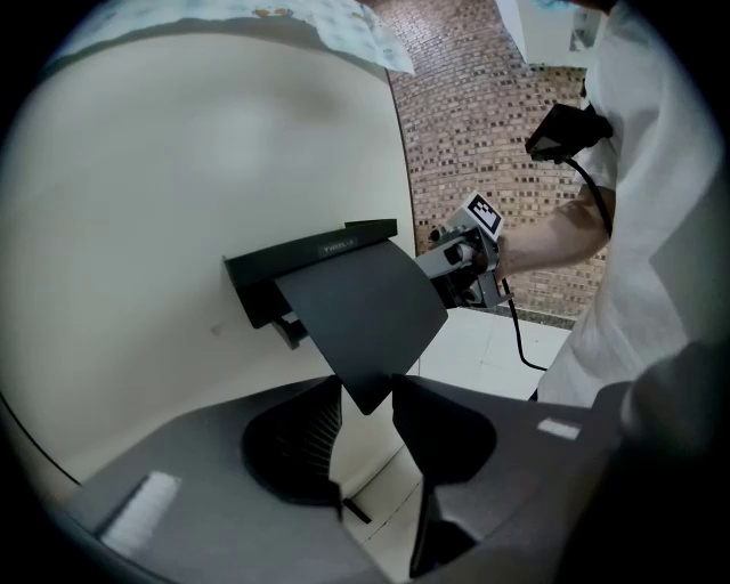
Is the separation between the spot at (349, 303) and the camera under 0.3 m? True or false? True
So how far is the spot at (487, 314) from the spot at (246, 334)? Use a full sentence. Going straight from the spot at (487, 314) to the spot at (246, 334) covers 2.060 m.
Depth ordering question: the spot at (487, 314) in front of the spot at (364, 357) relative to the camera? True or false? False
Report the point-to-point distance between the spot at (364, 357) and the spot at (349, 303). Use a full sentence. The distance separating the spot at (364, 357) and the spot at (349, 303) is roughly 0.036 m.
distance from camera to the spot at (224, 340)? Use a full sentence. The image puts the spot at (224, 340) at a depth of 0.162 m.
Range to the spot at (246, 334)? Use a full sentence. The spot at (246, 334) has a depth from the camera of 0.180 m.
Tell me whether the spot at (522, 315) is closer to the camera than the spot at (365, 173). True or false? False
